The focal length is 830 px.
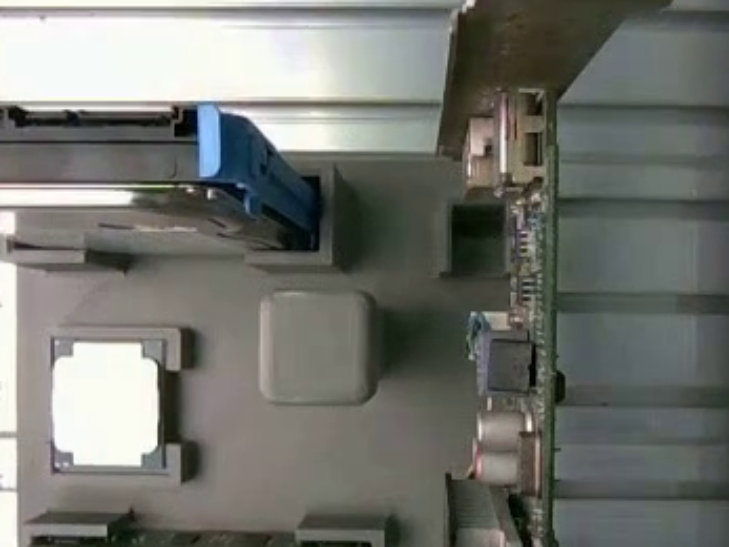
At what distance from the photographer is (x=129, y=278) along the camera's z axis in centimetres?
35.9

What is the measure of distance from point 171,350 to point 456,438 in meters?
0.12

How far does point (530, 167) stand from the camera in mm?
138

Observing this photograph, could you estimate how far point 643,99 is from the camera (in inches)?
13.57

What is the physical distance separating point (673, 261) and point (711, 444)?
79 mm

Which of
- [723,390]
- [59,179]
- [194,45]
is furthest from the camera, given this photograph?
[194,45]

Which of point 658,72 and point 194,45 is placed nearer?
point 658,72

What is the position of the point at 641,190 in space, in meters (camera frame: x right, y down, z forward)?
(0.116, -0.035, 0.343)

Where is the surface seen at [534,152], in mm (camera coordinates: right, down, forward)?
(28, -20, 138)

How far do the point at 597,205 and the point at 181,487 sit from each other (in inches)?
8.35

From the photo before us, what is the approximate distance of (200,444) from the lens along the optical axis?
1.154 ft

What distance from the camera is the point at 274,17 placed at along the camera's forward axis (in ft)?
1.20

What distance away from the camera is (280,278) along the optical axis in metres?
0.35

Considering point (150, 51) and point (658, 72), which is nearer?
point (658, 72)

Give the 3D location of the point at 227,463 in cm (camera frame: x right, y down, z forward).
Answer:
(-5.7, 8.1, 35.0)

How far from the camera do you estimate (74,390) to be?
0.34 meters

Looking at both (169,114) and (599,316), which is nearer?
(169,114)

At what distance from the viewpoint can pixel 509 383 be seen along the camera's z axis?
0.476ft

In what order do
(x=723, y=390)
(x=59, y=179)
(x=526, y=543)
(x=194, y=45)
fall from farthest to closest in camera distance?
1. (x=194, y=45)
2. (x=723, y=390)
3. (x=59, y=179)
4. (x=526, y=543)

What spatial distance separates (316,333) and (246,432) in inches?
6.13

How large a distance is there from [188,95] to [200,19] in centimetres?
3.3

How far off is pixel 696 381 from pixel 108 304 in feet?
0.82

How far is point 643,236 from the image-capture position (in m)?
0.34
